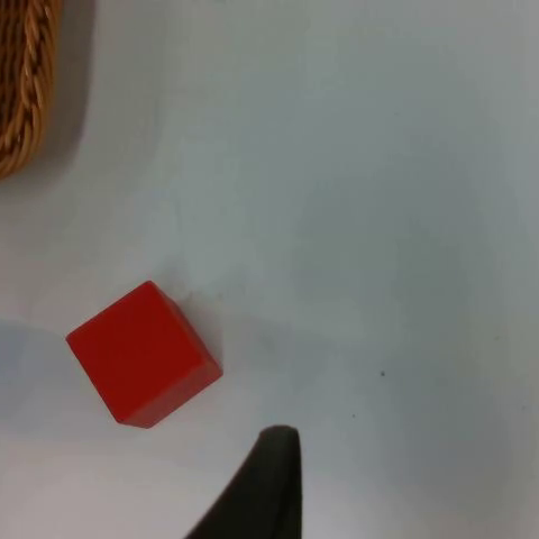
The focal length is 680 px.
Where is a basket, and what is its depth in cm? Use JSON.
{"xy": [12, 30], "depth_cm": 41.3}
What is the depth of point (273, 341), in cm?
37.1
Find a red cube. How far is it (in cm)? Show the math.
Location: (143, 356)
Opposite edges: (107, 308), (177, 407)
Apparent size = √((177 - 107)² + (407 - 308)²) = 121 px
Real size ≈ 6.1 cm
Distance = focal length × real size / apparent size = 680 × 6.1 / 121 = 34.3 cm
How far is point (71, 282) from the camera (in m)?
0.383
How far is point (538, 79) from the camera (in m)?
0.410
